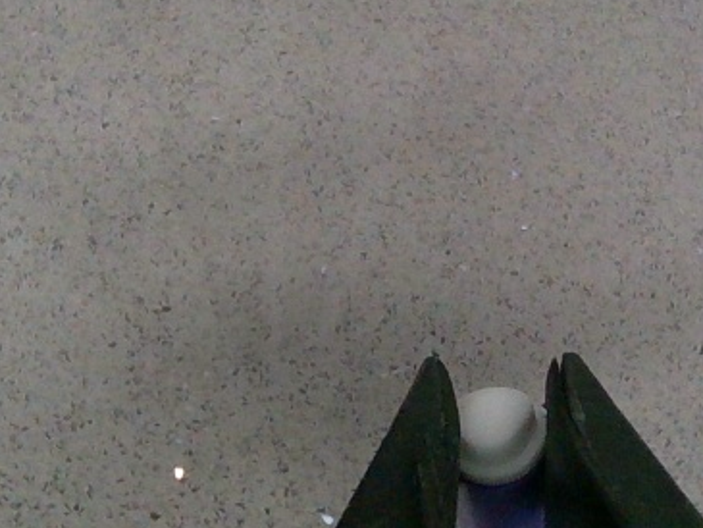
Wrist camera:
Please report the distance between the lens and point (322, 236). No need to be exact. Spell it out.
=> Thirty-four centimetres
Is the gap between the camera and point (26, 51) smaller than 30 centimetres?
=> No
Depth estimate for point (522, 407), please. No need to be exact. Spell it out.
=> Ten centimetres
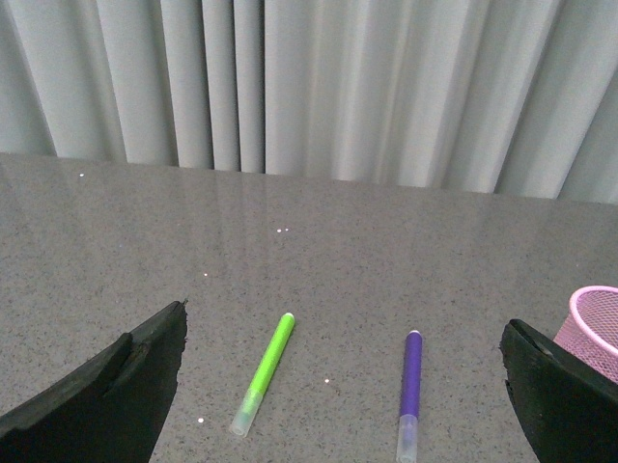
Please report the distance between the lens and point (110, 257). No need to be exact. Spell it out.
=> Fifty centimetres
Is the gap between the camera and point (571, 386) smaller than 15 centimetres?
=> Yes
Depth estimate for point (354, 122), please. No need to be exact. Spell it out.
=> Sixty-six centimetres
